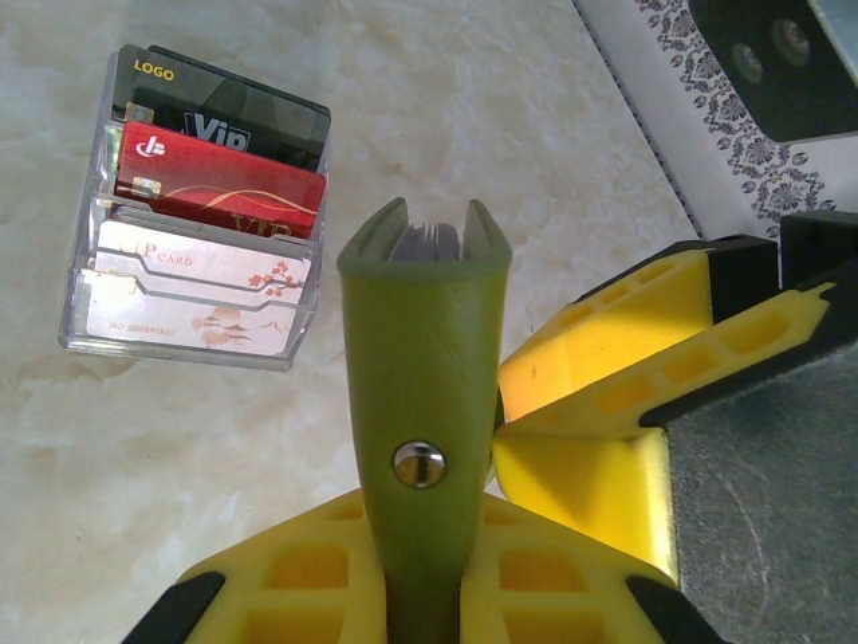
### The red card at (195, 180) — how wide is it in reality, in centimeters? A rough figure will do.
4 centimeters

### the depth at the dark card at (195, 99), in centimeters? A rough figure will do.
24 centimeters

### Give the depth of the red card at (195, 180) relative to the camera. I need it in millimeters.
233 millimeters

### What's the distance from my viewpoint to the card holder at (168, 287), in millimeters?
233 millimeters

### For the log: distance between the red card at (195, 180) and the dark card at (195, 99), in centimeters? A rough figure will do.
4 centimeters

